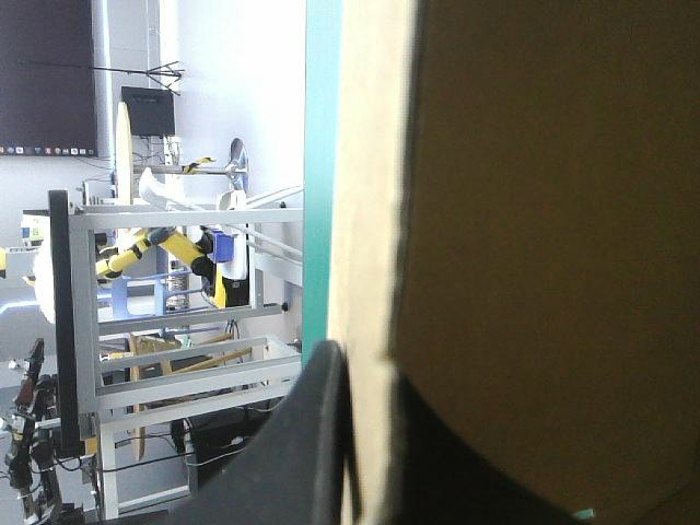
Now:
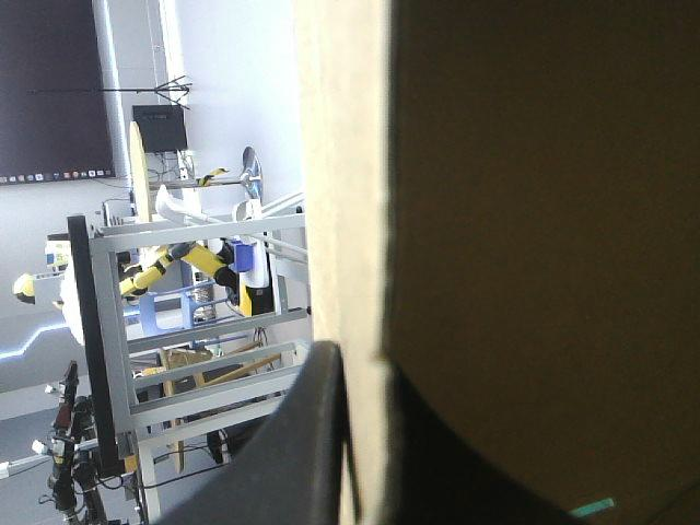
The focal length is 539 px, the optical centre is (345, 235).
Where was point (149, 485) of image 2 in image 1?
[108, 469]
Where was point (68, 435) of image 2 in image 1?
[29, 413]
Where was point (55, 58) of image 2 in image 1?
[47, 31]
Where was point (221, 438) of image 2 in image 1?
[185, 427]
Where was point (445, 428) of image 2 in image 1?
on the gripper
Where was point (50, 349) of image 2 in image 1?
[17, 325]
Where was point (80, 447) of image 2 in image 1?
[40, 426]
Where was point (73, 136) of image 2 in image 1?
[59, 111]
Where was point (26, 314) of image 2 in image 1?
out of view
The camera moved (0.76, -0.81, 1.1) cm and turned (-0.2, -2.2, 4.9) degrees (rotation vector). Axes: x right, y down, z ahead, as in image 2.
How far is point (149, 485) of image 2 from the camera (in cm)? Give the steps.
In image 1: (108, 469)
Lens distortion: small
With the camera's turn undone = (108, 469) rotated by (0.2, 2.2, -4.9) degrees = (153, 481)
Parallax in x = 153 - 149 = 4 px, too small to triangulate
Depth by eye ≈ 213.6 cm
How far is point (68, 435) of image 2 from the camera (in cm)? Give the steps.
In image 1: (29, 413)
Lens distortion: small
With the camera's turn undone = (29, 413) rotated by (0.2, 2.2, -4.9) degrees = (72, 432)
Parallax in x = 72 - 68 = 4 px, too small to triangulate
Depth by eye ≈ 206.9 cm
